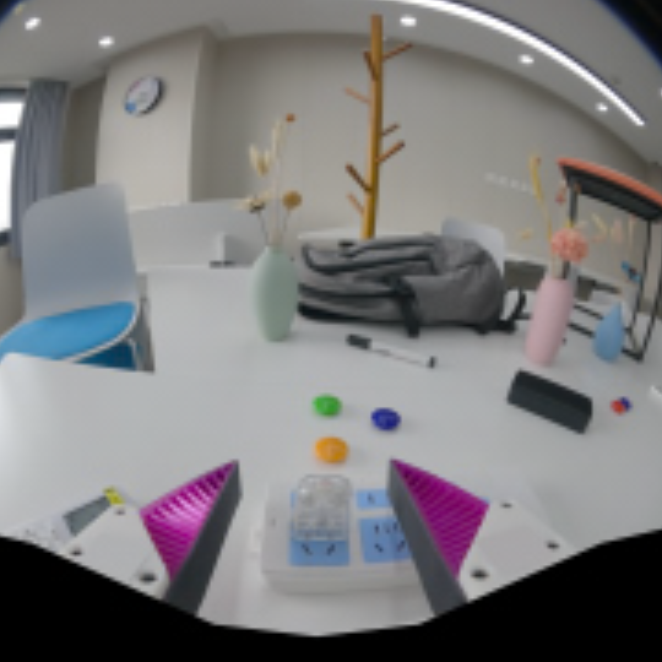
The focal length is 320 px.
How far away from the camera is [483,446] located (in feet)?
0.990

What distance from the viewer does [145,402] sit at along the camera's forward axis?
0.327 m

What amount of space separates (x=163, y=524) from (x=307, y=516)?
0.088 metres

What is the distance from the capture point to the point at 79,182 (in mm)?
2219

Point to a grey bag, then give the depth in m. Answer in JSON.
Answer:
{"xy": [402, 277], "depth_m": 0.569}

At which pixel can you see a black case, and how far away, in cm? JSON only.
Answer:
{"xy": [553, 402], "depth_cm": 33.1}

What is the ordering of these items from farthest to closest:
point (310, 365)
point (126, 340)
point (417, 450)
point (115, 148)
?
point (115, 148)
point (126, 340)
point (310, 365)
point (417, 450)

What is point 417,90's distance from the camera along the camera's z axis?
2.077m

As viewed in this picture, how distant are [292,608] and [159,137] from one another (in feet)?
8.841

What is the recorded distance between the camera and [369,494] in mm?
209

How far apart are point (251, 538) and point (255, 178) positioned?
268.0 centimetres

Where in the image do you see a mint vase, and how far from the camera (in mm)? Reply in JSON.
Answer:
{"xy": [270, 296], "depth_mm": 476}

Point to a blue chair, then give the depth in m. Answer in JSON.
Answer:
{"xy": [79, 285], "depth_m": 0.738}

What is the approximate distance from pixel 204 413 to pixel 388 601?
0.264 meters

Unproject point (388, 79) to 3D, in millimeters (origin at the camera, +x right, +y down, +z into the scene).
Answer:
(509, -2138, 2047)

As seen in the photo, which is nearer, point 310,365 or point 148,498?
point 148,498

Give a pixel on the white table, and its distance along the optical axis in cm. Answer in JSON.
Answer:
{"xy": [126, 421], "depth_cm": 29.0}

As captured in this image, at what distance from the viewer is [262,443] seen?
29.5 centimetres

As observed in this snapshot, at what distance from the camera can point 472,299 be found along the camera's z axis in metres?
0.576

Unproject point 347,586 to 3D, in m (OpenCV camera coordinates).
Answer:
(0.012, 0.158, 0.152)

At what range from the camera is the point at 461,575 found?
6.3cm

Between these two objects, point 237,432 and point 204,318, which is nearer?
point 237,432

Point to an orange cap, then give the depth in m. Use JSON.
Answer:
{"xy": [332, 454], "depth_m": 0.275}
